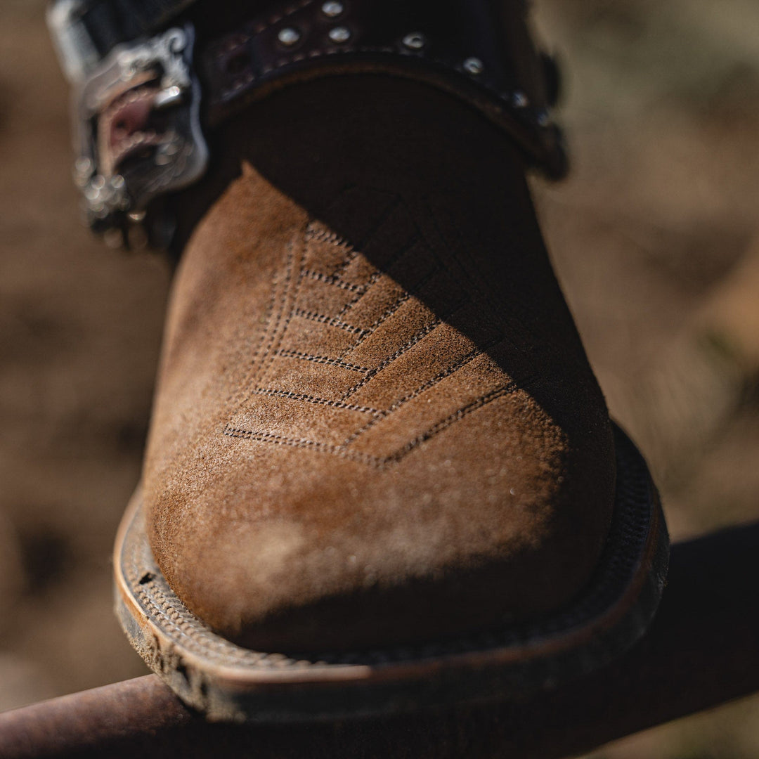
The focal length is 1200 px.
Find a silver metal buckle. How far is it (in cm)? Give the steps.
Position in the image: (138, 129)
Endpoints: (111, 237), (170, 29)
Size in the image = sqrt((170 - 111)^2 + (237 - 29)^2) = 216 px
True size ≈ 5.6 cm
Depth = focal length * true size / size in the image = 1200 * 5.6 / 216 = 31.1 cm
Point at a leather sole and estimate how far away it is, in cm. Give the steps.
Position in the image: (406, 665)
Endpoints: (148, 665), (656, 601)
Size in the image = sqrt((656 - 148)^2 + (665 - 601)^2) = 512 px
True size ≈ 9.5 cm
Depth = focal length * true size / size in the image = 1200 * 9.5 / 512 = 22.3 cm
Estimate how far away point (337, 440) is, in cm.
24.5
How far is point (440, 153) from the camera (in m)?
0.289
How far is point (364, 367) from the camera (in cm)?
25.9
